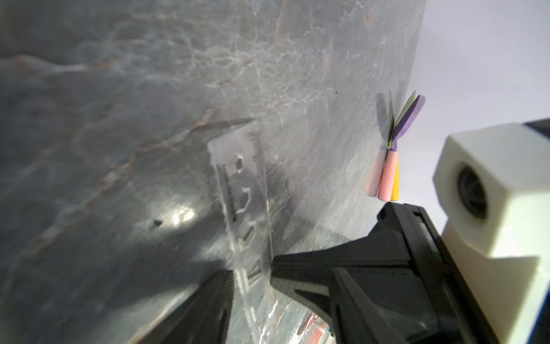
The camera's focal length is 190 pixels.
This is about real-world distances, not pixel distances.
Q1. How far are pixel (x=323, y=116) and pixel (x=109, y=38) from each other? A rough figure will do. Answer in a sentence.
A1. The segment joining pixel (x=323, y=116) and pixel (x=109, y=38) has a length of 5 inches.

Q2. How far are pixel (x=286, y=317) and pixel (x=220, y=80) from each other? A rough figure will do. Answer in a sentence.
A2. The segment joining pixel (x=286, y=317) and pixel (x=220, y=80) has a length of 8 inches.

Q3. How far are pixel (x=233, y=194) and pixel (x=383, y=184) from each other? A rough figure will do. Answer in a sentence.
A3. The segment joining pixel (x=233, y=194) and pixel (x=383, y=184) has a length of 15 inches.

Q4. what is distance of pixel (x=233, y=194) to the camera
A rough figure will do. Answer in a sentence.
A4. Pixel (x=233, y=194) lies at roughly 3 inches from the camera.

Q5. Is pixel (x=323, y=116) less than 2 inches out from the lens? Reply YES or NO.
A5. NO

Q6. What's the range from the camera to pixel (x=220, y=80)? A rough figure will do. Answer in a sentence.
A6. Pixel (x=220, y=80) lies at roughly 3 inches from the camera.

